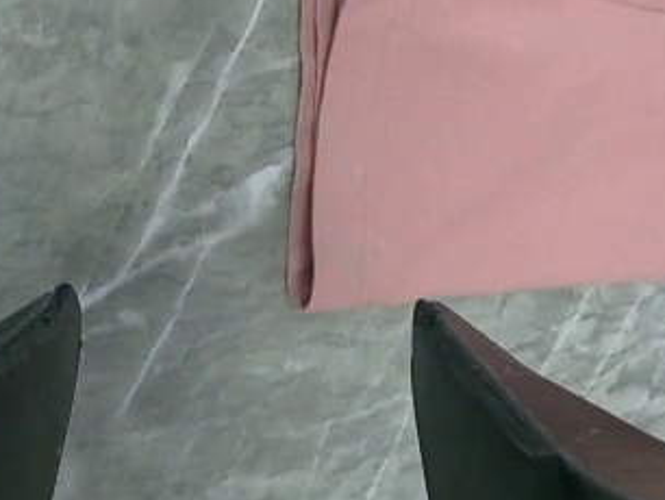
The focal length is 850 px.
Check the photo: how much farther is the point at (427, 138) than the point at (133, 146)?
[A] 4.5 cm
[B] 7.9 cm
[A] 4.5 cm
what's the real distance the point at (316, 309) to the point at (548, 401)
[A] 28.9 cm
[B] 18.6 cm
[B] 18.6 cm
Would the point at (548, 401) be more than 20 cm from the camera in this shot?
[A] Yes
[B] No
[B] No
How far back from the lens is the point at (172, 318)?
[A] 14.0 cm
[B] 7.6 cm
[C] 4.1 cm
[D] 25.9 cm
[D] 25.9 cm
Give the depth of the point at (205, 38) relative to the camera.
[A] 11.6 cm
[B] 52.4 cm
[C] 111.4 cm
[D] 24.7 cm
[D] 24.7 cm
